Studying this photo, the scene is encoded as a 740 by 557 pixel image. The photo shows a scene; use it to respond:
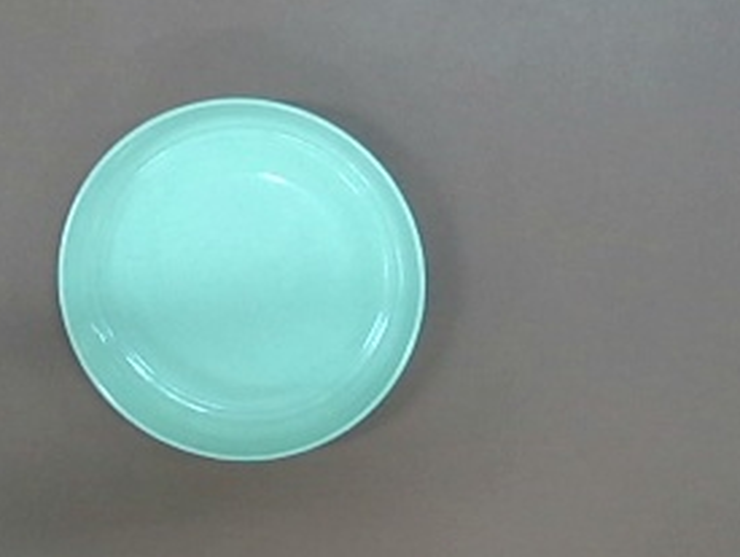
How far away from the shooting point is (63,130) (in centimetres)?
57.9

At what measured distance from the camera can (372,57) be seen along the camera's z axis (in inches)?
22.50

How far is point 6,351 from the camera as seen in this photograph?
59.8 cm

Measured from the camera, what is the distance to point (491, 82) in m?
0.573

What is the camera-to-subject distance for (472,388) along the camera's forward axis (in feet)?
1.963

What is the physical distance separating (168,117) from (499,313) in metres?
0.211

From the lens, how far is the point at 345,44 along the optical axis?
0.571m

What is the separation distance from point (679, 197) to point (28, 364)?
381 mm

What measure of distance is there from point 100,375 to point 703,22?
38.0 cm

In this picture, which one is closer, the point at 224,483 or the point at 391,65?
the point at 391,65

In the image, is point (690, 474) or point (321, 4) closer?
point (321, 4)

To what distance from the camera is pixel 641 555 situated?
61.3cm

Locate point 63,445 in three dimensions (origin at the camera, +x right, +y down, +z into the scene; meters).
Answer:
(-0.179, 0.098, 0.606)

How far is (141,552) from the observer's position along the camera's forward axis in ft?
2.022

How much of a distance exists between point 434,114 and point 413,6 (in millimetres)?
58

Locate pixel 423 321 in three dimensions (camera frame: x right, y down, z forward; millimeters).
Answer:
(31, 25, 593)

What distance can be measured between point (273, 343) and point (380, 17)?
0.619ft

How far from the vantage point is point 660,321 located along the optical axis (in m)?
0.591

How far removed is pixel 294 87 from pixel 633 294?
222 millimetres

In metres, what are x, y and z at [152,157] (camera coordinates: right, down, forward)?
(-0.118, -0.065, 0.571)
